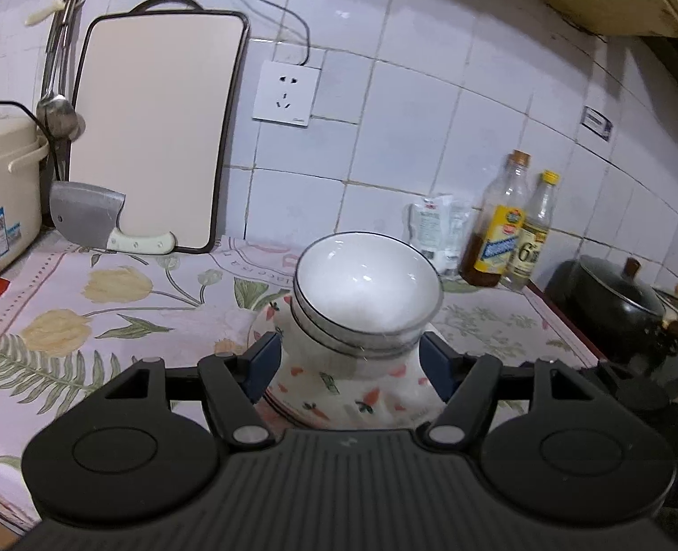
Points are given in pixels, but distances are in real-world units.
Distance between pixel [165, 83] and pixel [488, 323] please
Roughly is fine.
Answer: 60 centimetres
What's the camera's distance to pixel [348, 362]? Roughly is fine.
Answer: 25 centimetres
Need depth of pixel [462, 346] from the camera. Roughly is fine.
Answer: 42 centimetres
Report the point-to-point distance between pixel [462, 346] and pixel [320, 99]. Roughly is fine.
Answer: 41 centimetres
